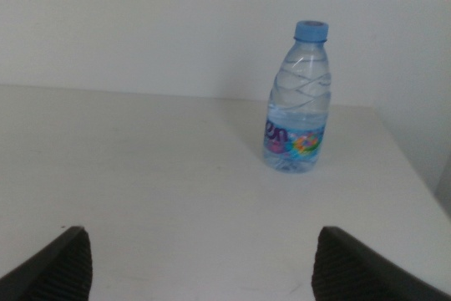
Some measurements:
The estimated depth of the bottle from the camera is 39.1 centimetres.
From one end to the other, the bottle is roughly 16.3 centimetres.
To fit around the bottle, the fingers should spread 6.0 centimetres.
